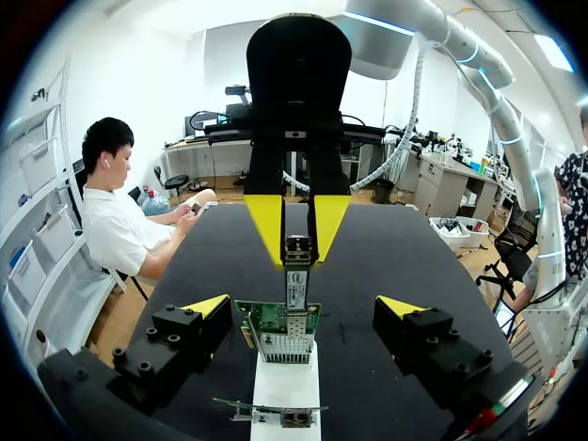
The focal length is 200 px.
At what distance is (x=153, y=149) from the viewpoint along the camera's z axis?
1974 mm

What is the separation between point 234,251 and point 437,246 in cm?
50.2

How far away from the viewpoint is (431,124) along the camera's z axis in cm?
224.5

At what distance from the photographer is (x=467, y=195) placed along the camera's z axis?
5.045 feet

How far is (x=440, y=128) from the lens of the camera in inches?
87.63

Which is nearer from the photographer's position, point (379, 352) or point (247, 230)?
point (379, 352)

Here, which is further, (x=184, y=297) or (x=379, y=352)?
(x=184, y=297)

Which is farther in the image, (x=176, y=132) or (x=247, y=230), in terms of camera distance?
(x=176, y=132)

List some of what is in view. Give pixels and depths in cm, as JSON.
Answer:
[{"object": "green network card", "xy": [278, 321], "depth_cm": 14.8}, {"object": "module", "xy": [297, 276], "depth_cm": 12.1}]

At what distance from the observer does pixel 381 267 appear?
0.37 m

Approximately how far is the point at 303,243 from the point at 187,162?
10.945ft

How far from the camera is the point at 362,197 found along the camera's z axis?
2483mm

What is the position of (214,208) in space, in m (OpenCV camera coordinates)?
(-0.245, -0.039, 0.579)

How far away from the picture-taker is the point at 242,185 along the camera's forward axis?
9.471ft

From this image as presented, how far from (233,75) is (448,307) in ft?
10.67

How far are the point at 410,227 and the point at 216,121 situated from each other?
2.56 metres

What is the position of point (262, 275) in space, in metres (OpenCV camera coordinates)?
(-0.058, 0.101, 0.356)

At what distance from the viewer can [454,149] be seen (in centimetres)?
202.8
